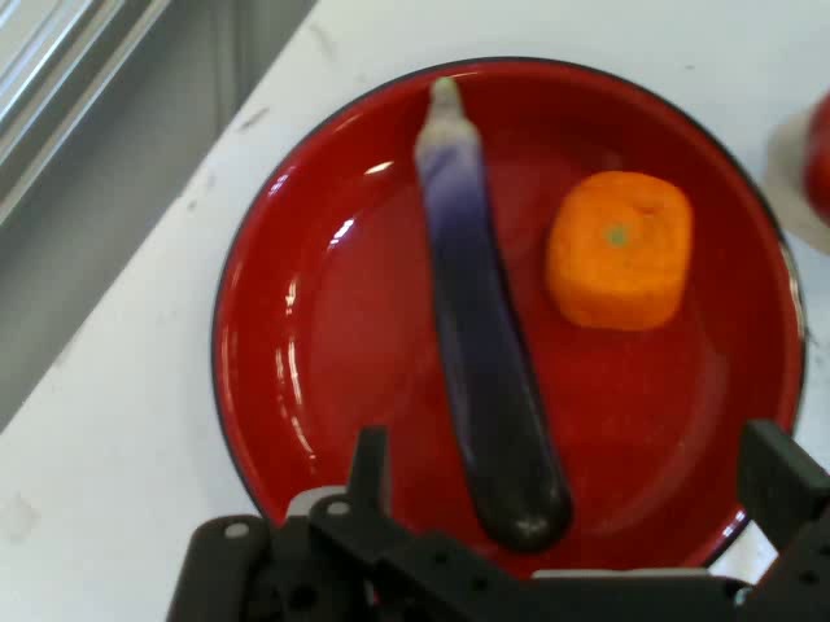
Operator: Locate an eggplant and estimate the distance from the camera (centimetres).
Robot: column 483, row 377, 31.4 cm
Operator: Locate a red plate and estimate the distance from the camera (centimetres).
Robot: column 300, row 338, 37.4 cm
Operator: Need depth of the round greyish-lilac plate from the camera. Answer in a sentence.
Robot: I don't see any round greyish-lilac plate in this image.
